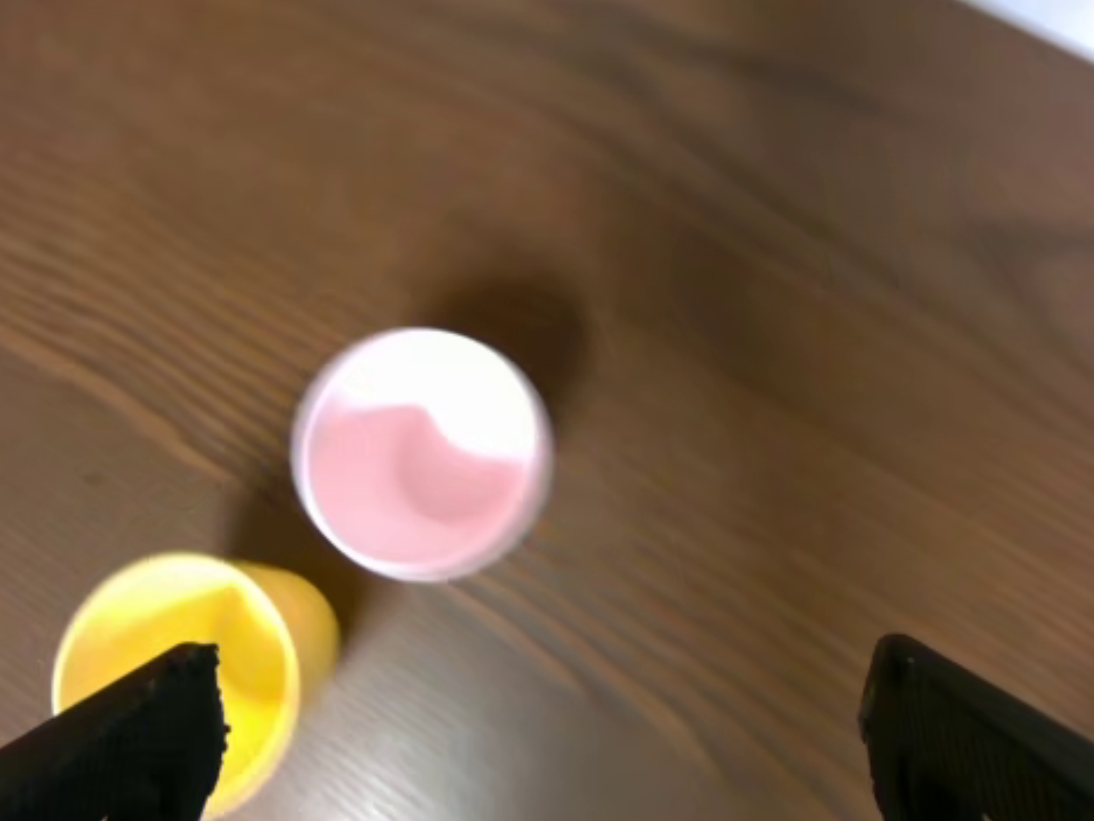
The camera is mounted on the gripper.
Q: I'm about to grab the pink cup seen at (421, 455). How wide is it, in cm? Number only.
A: 8.3
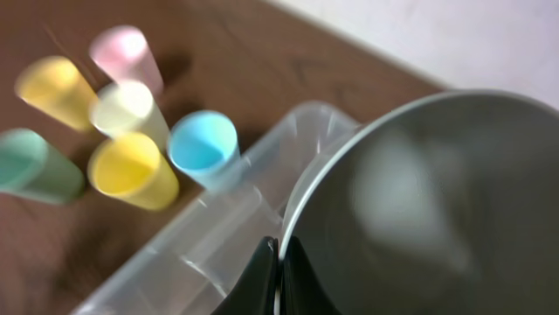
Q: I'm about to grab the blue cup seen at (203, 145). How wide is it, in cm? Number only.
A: 7.7
